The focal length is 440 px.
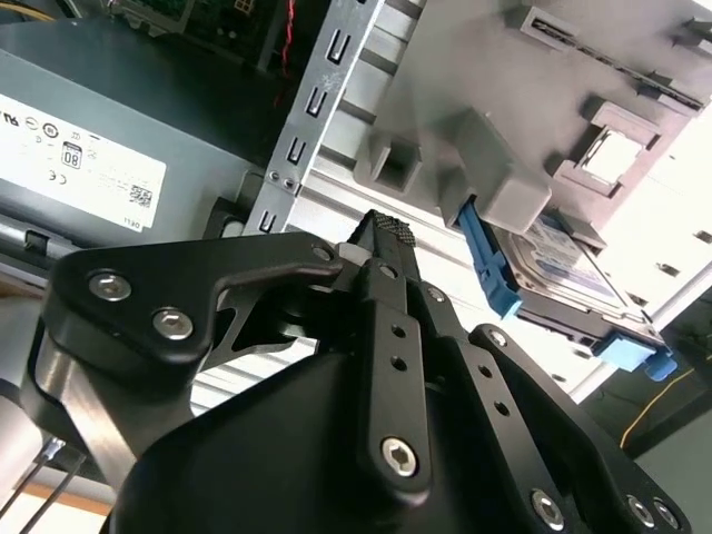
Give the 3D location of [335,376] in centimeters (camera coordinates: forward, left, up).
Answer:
(8.3, 0.3, -2.1)

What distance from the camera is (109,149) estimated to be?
0.664 ft

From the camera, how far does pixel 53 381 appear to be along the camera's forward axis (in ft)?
0.245

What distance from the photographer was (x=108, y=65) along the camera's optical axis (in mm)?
216

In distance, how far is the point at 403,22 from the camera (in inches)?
12.18

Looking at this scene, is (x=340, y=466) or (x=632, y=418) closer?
(x=340, y=466)

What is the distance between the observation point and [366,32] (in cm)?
16.0

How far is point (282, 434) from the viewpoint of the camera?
66 millimetres

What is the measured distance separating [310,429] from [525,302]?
19.9cm

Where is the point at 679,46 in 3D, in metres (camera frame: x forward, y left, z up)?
(0.301, -0.225, 0.151)

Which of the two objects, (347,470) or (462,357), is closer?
(347,470)

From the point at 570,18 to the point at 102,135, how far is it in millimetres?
298

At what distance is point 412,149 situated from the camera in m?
0.337

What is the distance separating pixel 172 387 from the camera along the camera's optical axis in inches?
2.77

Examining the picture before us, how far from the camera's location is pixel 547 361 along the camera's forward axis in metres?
0.475

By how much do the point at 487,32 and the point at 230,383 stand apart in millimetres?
437

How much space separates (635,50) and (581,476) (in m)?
0.328

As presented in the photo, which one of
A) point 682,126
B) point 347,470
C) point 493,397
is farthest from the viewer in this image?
point 682,126

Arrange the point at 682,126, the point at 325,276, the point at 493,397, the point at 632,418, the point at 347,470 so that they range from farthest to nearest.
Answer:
the point at 632,418
the point at 682,126
the point at 325,276
the point at 493,397
the point at 347,470

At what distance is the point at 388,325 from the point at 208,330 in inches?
1.49

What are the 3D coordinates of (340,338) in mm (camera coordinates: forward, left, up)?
(105, 3, -18)

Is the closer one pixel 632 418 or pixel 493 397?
pixel 493 397
